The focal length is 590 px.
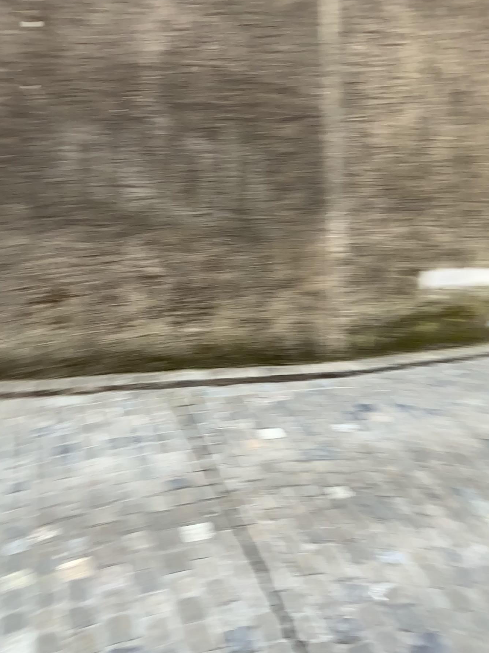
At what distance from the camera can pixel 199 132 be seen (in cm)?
317

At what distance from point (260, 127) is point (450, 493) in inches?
83.1

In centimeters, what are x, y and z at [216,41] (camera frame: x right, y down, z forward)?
(-15, -149, 309)

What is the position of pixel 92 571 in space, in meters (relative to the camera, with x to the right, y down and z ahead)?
(-0.49, 0.79, 1.89)

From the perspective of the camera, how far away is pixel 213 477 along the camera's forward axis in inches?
95.4

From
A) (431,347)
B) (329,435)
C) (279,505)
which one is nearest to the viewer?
(279,505)

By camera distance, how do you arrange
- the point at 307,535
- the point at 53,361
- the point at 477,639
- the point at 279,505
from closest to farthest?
the point at 477,639
the point at 307,535
the point at 279,505
the point at 53,361

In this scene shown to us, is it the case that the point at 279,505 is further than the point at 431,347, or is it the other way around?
the point at 431,347

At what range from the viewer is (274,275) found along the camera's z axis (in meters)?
3.42

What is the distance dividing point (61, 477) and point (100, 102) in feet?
6.18

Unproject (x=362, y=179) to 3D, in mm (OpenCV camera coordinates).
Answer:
(690, -860, 3438)

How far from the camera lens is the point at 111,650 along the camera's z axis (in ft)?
5.27

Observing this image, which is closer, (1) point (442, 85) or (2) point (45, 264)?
(2) point (45, 264)

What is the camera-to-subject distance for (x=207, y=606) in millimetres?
1759

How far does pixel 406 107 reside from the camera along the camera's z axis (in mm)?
3451

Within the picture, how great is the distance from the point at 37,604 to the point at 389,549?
1.15 metres

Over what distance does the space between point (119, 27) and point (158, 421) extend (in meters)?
1.99

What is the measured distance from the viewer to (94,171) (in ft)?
10.2

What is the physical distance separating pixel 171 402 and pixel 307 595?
1.47 meters

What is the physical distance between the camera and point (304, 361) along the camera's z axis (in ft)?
11.8

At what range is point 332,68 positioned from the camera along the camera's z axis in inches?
128

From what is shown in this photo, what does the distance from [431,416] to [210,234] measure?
1539 mm

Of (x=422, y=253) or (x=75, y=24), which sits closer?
(x=75, y=24)
